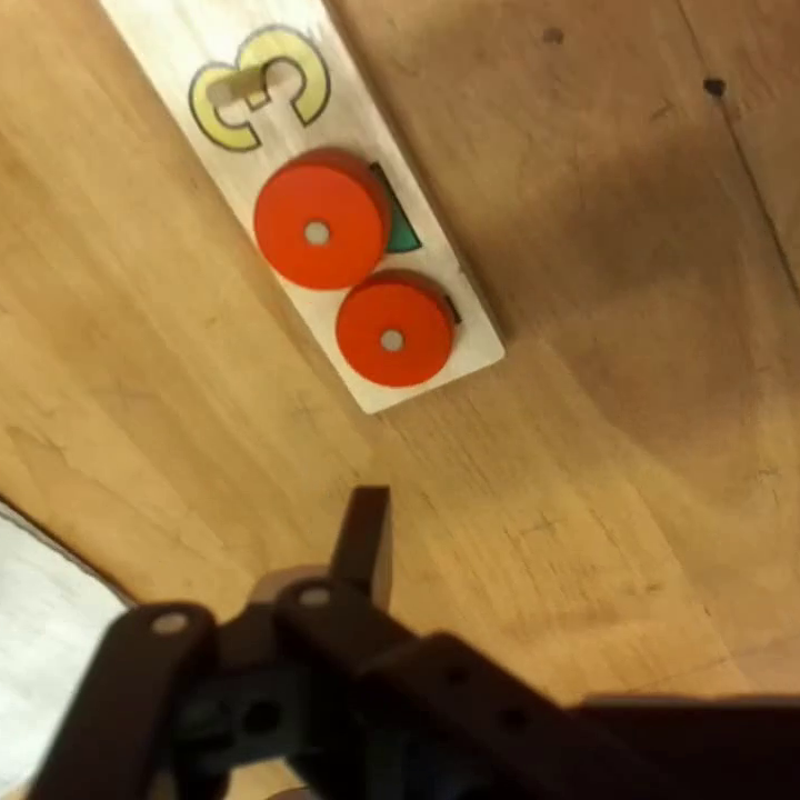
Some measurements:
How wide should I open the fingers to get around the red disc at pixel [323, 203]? 38 mm
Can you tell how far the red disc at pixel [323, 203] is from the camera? 218 mm
